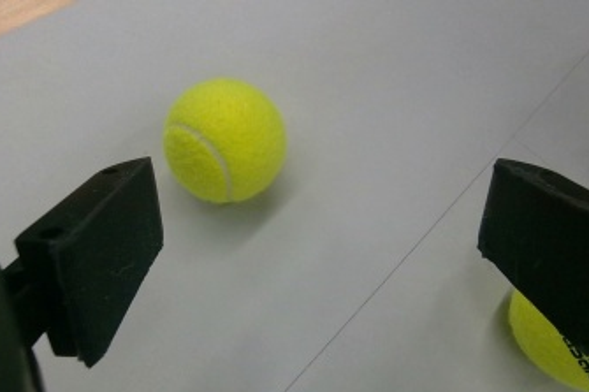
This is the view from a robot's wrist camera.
What's the depth of the tennis ball near (225, 136) in this frame (centimeters)? Round it.
Answer:
~18 cm
Before I do anything, I need to know how wide the tennis ball near (225, 136) is. Measure in centimeters. Round it.
Answer:
~6 cm
